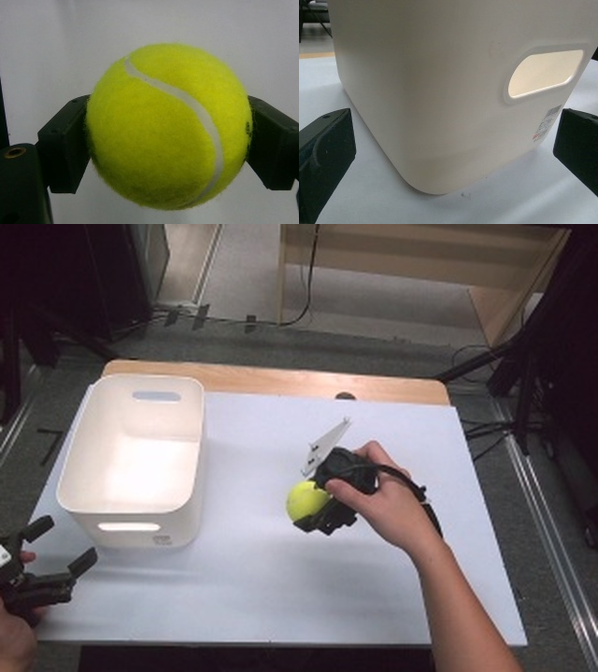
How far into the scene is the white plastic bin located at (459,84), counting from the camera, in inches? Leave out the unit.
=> 4.2
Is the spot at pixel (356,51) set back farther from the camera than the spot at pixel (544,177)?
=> No.
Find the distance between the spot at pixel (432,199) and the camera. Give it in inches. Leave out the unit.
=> 6.6
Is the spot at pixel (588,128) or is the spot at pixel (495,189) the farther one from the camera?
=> spot at pixel (495,189)
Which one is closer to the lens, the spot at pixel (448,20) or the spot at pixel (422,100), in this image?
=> spot at pixel (448,20)
